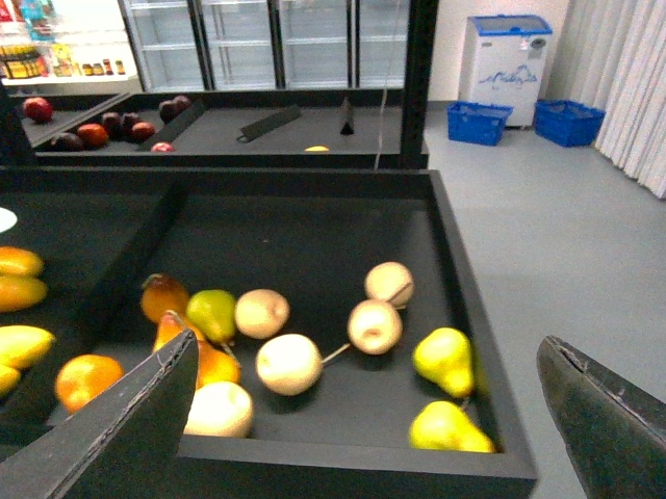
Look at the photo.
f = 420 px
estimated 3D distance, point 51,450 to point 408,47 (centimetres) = 95.1
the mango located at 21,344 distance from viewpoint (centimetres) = 57.0
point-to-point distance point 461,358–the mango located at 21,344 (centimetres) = 60.2
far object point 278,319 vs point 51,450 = point 278,319
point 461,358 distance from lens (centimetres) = 54.1
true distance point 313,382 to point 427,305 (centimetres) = 25.7
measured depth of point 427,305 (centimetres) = 70.5
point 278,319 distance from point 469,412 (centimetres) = 29.8
